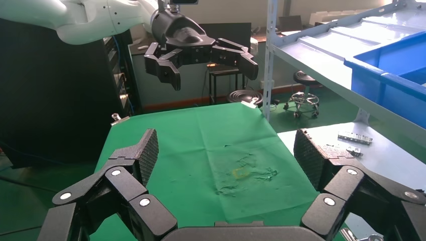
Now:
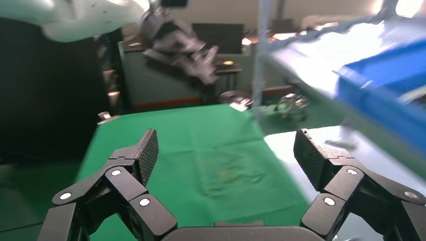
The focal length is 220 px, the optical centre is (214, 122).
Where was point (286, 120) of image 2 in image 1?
[296, 118]
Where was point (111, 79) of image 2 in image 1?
[121, 82]
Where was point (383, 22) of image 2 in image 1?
[394, 15]
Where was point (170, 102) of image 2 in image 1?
[178, 103]
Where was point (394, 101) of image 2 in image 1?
[415, 90]
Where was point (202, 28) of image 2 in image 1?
[210, 27]
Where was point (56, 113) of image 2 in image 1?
[68, 116]
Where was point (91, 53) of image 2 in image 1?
[102, 56]
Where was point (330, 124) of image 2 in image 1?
[342, 121]
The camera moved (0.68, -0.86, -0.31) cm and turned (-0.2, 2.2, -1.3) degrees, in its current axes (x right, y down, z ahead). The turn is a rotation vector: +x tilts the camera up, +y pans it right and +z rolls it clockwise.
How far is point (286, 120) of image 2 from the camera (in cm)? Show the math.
In image 1: (296, 118)
Lens distortion: small
Without the rotation = (296, 118) rotated by (0.2, -2.2, 1.3) degrees = (287, 119)
Shift in x = 287 - 286 = 1 px, too small to triangulate
Depth ~ 249.9 cm
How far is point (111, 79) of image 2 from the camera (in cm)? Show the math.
In image 1: (121, 82)
Lens distortion: small
Without the rotation = (121, 82) rotated by (0.2, -2.2, 1.3) degrees = (112, 78)
Shift in x = 112 - 111 = 1 px, too small to triangulate
Depth ~ 216.3 cm
